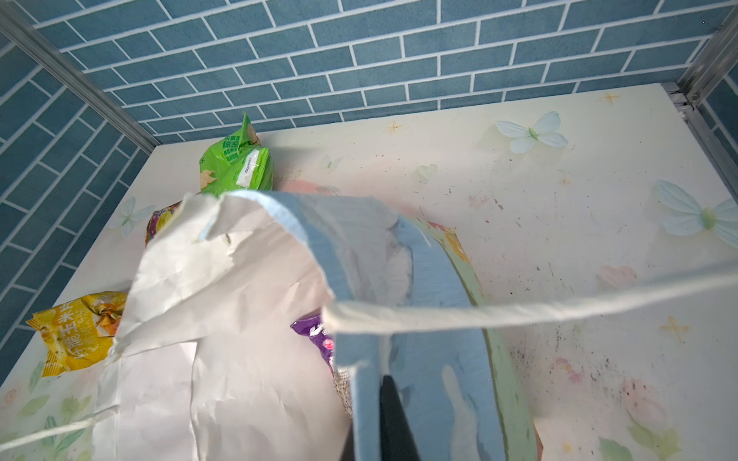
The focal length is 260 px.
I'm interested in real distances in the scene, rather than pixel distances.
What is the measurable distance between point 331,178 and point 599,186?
43.8 cm

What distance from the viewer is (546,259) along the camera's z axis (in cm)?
35.5

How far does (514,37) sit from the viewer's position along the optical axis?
1.399 ft

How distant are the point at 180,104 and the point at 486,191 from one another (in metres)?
0.714

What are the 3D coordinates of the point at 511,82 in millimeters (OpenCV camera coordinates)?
(264, -278, 494)

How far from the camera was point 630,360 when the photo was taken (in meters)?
0.285

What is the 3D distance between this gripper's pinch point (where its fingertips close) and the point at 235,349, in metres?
0.155

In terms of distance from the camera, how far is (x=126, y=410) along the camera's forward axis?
18.5cm

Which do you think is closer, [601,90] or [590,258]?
[590,258]

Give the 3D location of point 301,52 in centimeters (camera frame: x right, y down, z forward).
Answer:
(-13.5, -33.2, 49.5)

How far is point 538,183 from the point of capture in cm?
41.2

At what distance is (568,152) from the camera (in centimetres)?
42.7

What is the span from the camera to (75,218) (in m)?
0.583

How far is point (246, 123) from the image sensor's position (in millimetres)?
493

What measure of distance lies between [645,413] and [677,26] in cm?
50.9

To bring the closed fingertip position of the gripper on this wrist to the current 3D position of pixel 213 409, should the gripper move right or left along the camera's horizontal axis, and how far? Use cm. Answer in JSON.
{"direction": "left", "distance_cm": 12.2}

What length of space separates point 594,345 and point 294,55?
2.083 ft

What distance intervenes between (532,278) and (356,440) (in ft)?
1.167

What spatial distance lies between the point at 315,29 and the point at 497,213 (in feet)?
1.417

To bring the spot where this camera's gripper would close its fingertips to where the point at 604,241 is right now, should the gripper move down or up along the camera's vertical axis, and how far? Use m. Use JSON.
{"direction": "up", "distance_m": 0.048}

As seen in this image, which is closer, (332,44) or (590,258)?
(590,258)

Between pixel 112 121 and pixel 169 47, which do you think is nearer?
pixel 169 47

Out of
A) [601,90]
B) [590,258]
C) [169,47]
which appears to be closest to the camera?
[590,258]

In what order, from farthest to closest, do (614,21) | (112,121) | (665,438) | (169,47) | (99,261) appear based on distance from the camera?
1. (112,121)
2. (99,261)
3. (169,47)
4. (614,21)
5. (665,438)

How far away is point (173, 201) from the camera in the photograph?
0.585 m

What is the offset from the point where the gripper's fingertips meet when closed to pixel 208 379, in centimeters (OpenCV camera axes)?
(-12.6, 5.0, 10.3)

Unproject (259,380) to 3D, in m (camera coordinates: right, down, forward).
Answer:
(-0.089, 0.104, 0.205)
